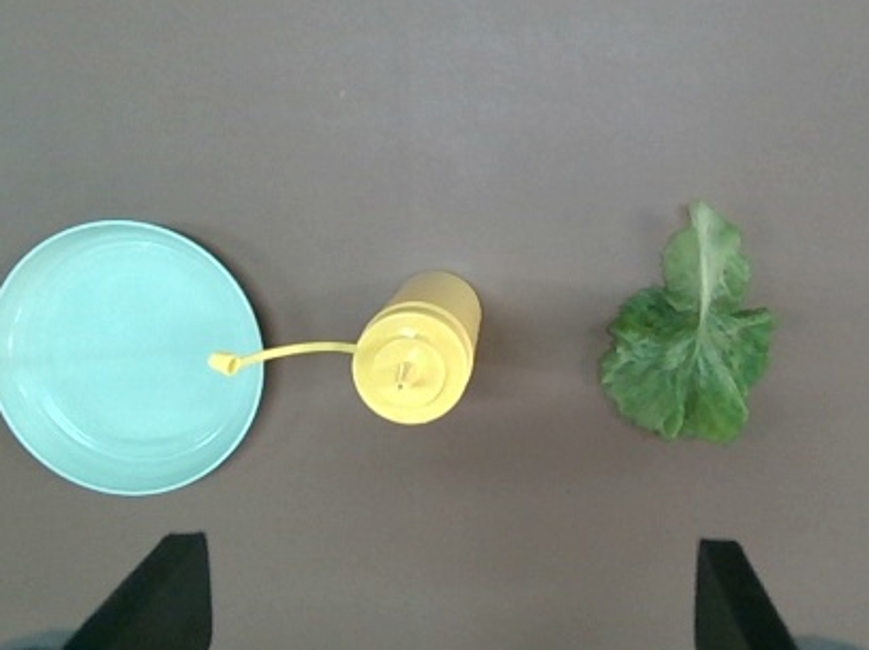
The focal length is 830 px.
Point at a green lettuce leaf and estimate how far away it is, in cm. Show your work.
Position in the image: (690, 341)
Opposite edges: (658, 433), (731, 223)
Size in the image = √((731 − 658)² + (433 − 223)²) = 222 px
Actual size ≈ 16.0 cm
Distance from the camera = focal length × actual size / size in the image = 830 × 16.0 / 222 = 59.8 cm
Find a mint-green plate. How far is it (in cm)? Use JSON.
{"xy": [123, 358], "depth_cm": 60.0}
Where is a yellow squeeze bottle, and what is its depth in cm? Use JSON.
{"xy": [416, 351], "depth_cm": 42.7}
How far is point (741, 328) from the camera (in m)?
0.585
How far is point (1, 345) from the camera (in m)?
0.583
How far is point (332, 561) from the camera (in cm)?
62.3
